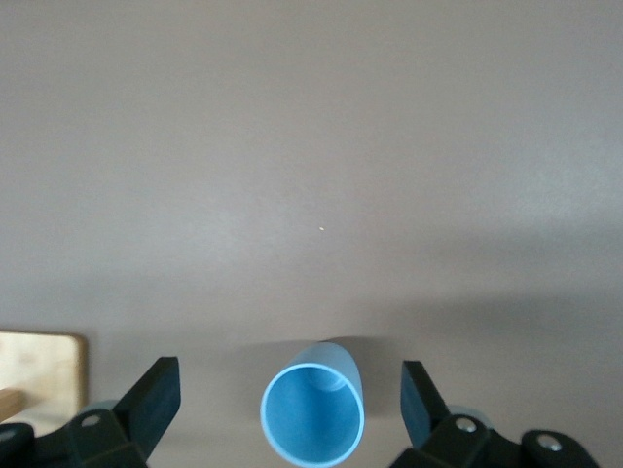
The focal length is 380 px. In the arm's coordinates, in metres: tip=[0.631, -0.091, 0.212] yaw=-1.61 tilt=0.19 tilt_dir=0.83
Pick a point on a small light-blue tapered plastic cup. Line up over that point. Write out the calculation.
Small light-blue tapered plastic cup: at (312, 402)
Going straight down, the gripper lands at: (335, 306)
Offset right in the picture ≈ -0.022 m
Offset up in the picture ≈ -0.089 m
Picture right, in the arm's axes = (cos(yaw), sin(yaw)) = (cos(-1.61), sin(-1.61)) = (-0.039, -0.999)
Picture up, in the arm's axes = (-sin(yaw), cos(yaw)) = (0.999, -0.039)
Move = offset right * picture right + offset up * picture up = -0.022 * (-0.039, -0.999) + (-0.089) * (0.999, -0.039) = (-0.088, 0.025) m
Goal = tip + move = (0.631, -0.091) + (-0.088, 0.025) = (0.543, -0.066) m
Distance to move = sqrt((-0.088)^2 + 0.025^2) = 0.091 m
Lined up before the move (within 0.02 m)? 0.091 >= 0.02, so no
